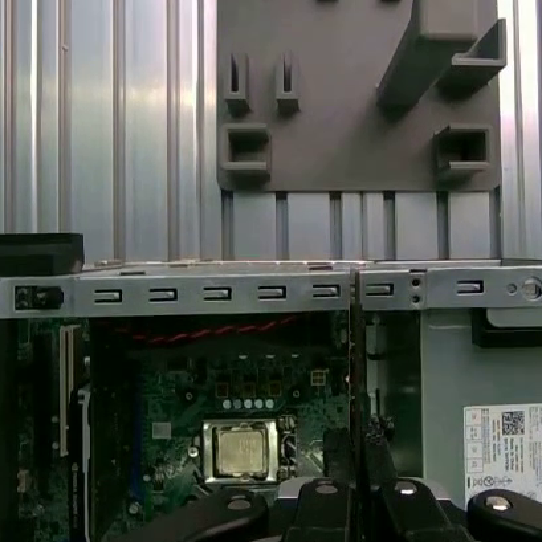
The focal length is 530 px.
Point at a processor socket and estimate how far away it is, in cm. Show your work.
Location: (239, 445)
Opposite edges: (203, 451), (277, 451)
Size in pixels = 277 - 203 = 74 px
Real size ≈ 5.1 cm
Depth = focal length · real size / size in pixels = 530 · 5.1 / 74 = 36.5 cm
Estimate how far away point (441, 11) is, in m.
0.245
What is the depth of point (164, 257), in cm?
37.8
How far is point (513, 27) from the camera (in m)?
0.395
